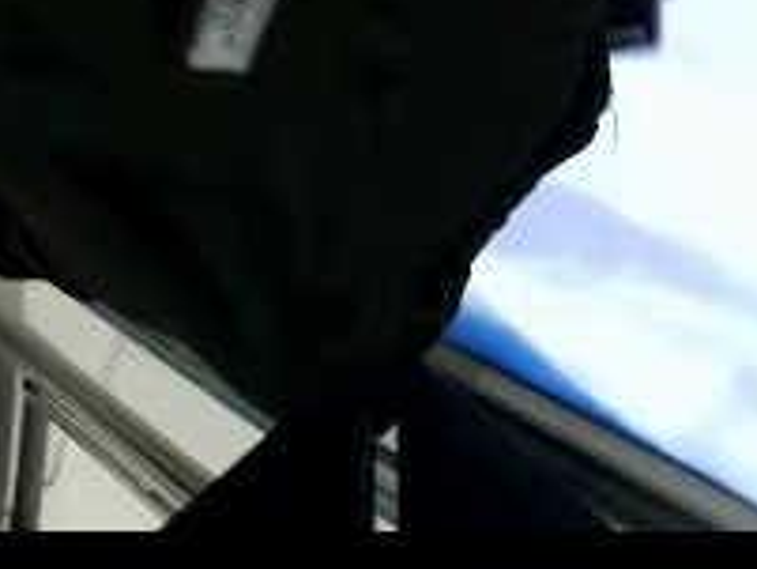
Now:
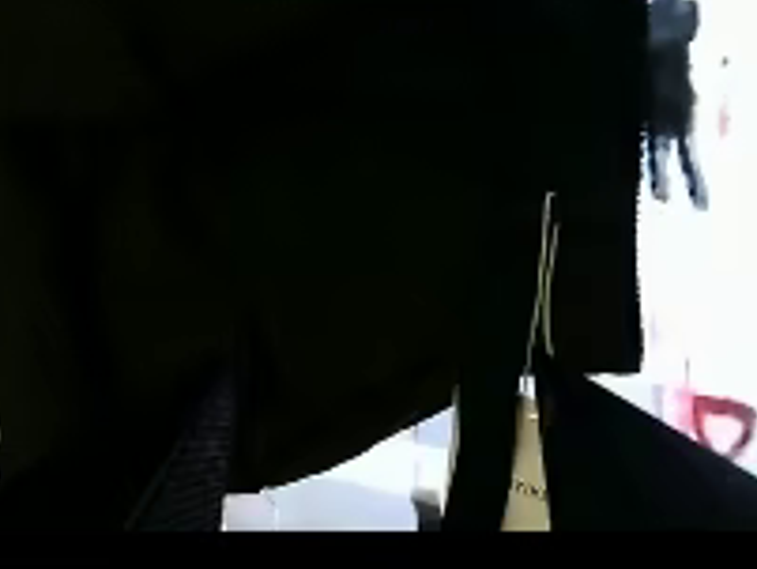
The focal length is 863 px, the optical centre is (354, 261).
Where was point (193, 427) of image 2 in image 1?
on the gripper
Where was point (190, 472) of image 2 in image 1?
on the gripper
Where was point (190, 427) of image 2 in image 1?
on the gripper
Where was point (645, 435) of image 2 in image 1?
on the gripper
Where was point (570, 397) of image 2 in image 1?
on the gripper
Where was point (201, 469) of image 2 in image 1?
on the gripper
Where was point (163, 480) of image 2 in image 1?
on the gripper
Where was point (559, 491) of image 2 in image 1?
on the gripper
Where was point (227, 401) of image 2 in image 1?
on the gripper
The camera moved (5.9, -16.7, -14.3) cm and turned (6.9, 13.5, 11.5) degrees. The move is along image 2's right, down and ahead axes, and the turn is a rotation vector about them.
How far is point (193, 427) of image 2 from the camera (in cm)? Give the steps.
Same point in image 1: it moves with the camera, so can't triangulate
Estimated depth ≈ 13.3 cm
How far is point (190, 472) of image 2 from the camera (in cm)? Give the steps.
Same point in image 1: it moves with the camera, so can't triangulate
Estimated depth ≈ 13.4 cm
